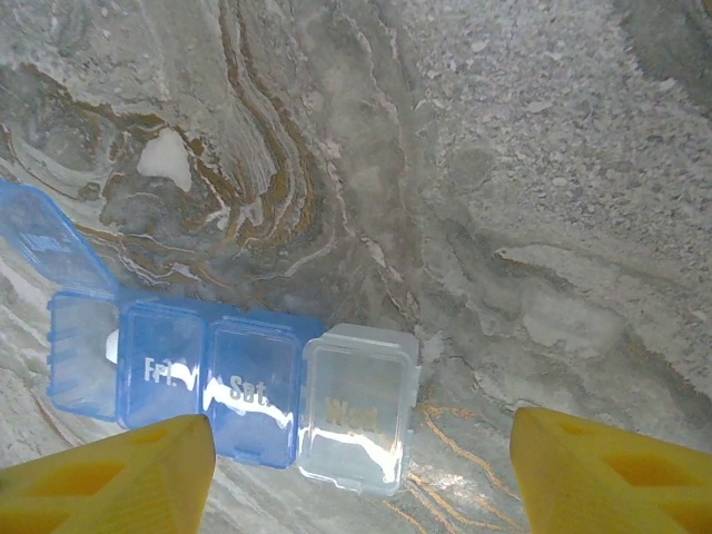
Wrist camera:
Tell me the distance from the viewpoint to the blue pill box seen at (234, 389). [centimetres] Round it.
12 centimetres

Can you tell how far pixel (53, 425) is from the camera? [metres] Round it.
0.17 metres

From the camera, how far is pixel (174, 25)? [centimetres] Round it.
14 centimetres

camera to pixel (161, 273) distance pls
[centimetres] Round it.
15 centimetres

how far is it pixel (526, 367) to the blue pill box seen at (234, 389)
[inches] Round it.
3 inches

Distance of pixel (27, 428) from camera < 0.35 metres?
Yes

